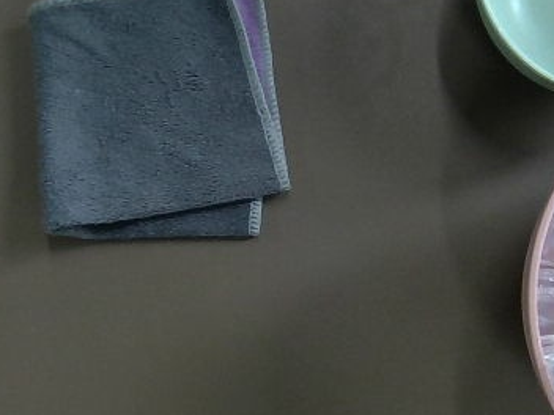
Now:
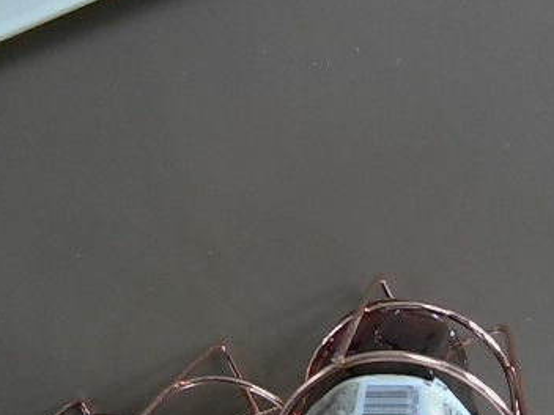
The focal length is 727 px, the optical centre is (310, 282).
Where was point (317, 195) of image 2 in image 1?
out of view
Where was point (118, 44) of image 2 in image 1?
out of view
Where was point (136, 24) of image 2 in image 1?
out of view
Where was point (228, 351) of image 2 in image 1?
out of view
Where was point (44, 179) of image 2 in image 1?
out of view
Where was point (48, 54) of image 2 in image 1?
out of view
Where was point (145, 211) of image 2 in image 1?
out of view
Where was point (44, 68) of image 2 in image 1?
out of view
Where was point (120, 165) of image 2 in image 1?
out of view
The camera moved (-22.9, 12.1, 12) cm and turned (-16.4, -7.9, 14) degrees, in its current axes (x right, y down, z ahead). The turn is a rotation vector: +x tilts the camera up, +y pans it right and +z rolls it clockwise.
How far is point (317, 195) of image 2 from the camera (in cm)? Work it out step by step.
Same point in image 1: out of view, so can't triangulate
Depth ~ 34.0 cm
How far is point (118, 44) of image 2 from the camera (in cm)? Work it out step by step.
Same point in image 1: out of view, so can't triangulate
Depth ~ 33.0 cm
